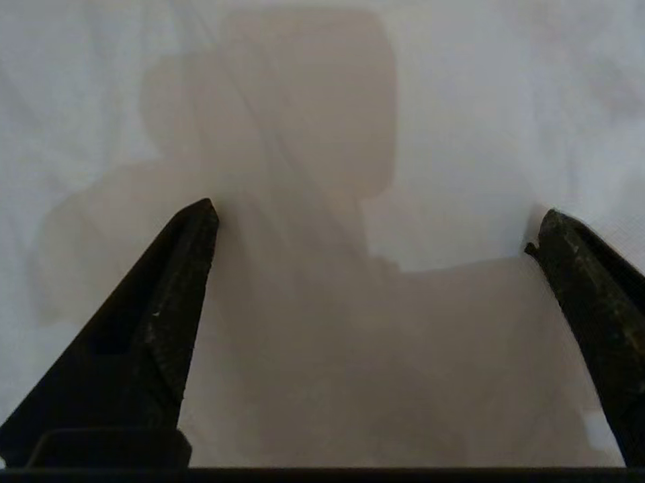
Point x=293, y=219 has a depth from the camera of 12.1 cm.
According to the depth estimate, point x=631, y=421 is 7.8 cm from the camera.
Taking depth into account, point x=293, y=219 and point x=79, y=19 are 9.7 cm apart.
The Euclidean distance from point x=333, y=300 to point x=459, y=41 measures 8.7 cm.
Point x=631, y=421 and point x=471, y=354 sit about 4.3 cm from each other.
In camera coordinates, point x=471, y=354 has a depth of 11.7 cm.
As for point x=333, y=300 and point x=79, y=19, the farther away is point x=79, y=19.
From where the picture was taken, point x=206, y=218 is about 11.6 cm away.
